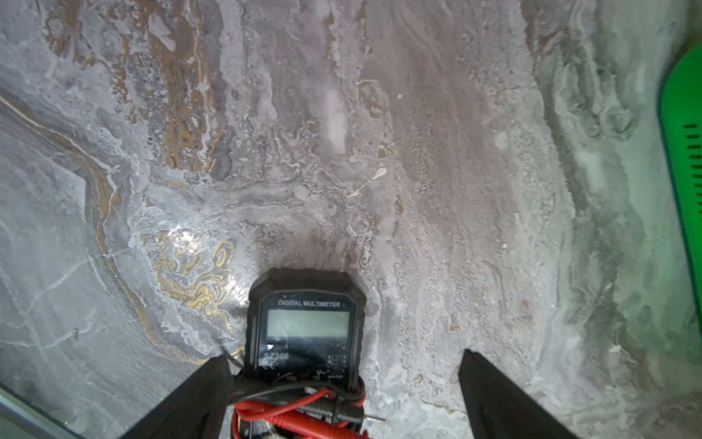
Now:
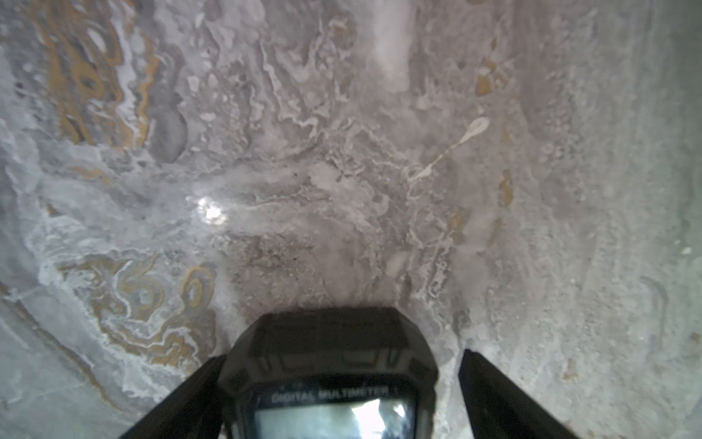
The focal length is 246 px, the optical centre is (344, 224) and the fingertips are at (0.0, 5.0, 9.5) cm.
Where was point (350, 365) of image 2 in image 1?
[321, 288]
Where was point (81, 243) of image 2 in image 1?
[160, 223]
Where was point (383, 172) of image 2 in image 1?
[333, 192]
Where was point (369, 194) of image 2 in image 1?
[326, 204]
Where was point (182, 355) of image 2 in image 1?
[206, 300]
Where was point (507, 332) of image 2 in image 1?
[410, 293]
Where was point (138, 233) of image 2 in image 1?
[194, 218]
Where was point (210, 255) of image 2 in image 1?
[233, 234]
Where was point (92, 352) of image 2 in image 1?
[148, 296]
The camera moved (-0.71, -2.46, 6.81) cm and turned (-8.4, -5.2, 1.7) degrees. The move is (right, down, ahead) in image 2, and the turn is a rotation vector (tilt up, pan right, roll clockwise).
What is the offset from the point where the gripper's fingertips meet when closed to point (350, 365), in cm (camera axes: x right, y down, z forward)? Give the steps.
Same point in image 1: (321, 288)
Lens distortion: small
Without the rotation = (321, 288) rotated by (8.4, 5.2, -1.7) degrees = (345, 251)
Shift in y = 251 - 365 = -114 px
Pixels from centre = 251 - 224 = 27 px
Depth = (focal length · move down - pixels from centre · move ahead) / shift = (246 · (-2.46) - 27 · 6.81) / (-114) = (-605.16 - 183.87) / (-114) = -789.03 / (-114) = 6.9 cm
Right of the camera ≈ 0.2 cm
Down from the camera ≈ 3.7 cm
From the fingertips = (right, down, depth) - fingertips = (0.2, 3.7, 6.9) - (0.0, 5.0, 9.5) = (0.2, -1.3, -2.6) cm
Is that point where the fingertips would close? no
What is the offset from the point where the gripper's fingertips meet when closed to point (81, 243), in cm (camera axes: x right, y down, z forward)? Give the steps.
Same point in image 1: (160, 223)
Lens distortion: small
Without the rotation = (160, 223) rotated by (8.4, 5.2, -1.7) degrees = (191, 193)
Shift in x = 191 - 81 = 110 px
Pixels from centre = 191 - 344 = -153 px
Depth = (focal length · move right - pixels from centre · move ahead) / shift = (246 · (-0.71) - (-153) · 6.81) / 110 = (-174.66 - (-1041.93)) / 110 = 867.27 / 110 = 7.9 cm
Right of the camera = (x - centre x) · depth / focal length = (81 - 344) · 7.9 / 246 = -8.4 cm
Down from the camera = (y - centre y) · depth / focal length = (243 - 224) · 7.9 / 246 = 0.6 cm
From the fingertips = (right, down, depth) - fingertips = (-8.4, 0.6, 7.9) - (0.0, 5.0, 9.5) = (-8.4, -4.4, -1.6) cm
Is that point where the fingertips would close? no
